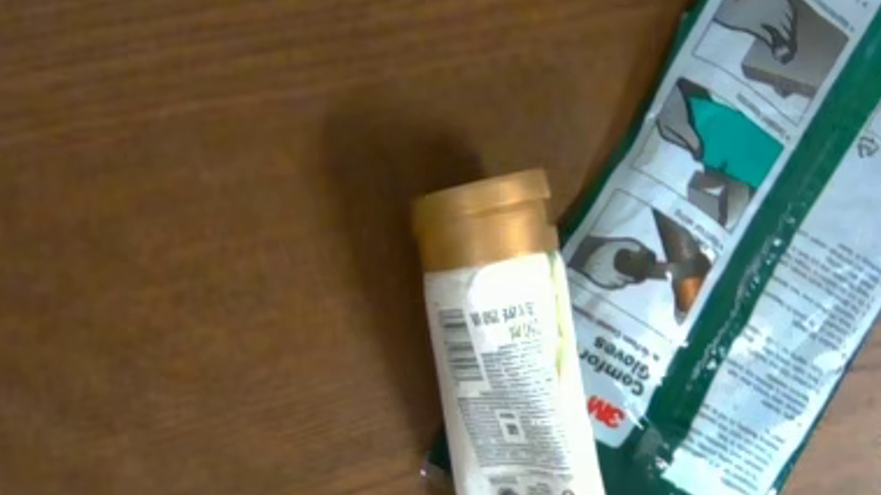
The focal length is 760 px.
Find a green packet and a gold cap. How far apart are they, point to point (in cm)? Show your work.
Green packet: at (868, 36), depth ~ 28.8 cm
Gold cap: at (480, 219), depth ~ 24.0 cm
Offset in the image plane ~ 17.2 cm
Depth offset = 28.8 - 24.0 = 4.8 cm
Distance = sqrt(offset in the image plane**2 + depth offset**2) = sqrt(17.2**2 + 4.8**2) = 17.9 cm
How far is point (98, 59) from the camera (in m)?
0.26
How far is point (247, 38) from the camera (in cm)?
26.9
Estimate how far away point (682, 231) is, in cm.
28.6
